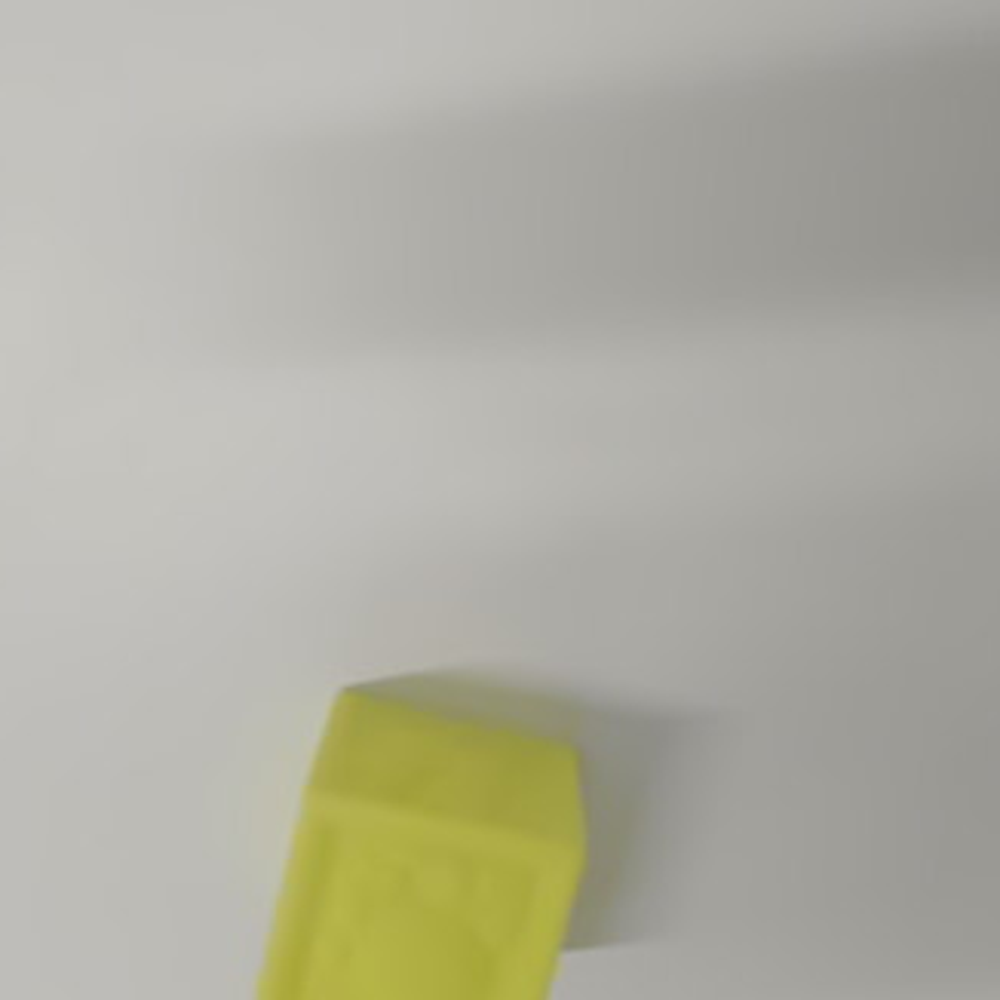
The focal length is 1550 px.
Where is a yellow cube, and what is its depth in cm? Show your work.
Pixel: (437, 860)
Endpoints: (291, 862), (562, 930)
Apparent span = √((562 - 291)² + (930 - 862)²) = 279 px
Real span ≈ 5.3 cm
Distance = focal length × real span / apparent span = 1550 × 5.3 / 279 = 29.4 cm
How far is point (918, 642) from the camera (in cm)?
33.4
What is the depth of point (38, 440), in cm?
32.2
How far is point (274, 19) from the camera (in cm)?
30.2
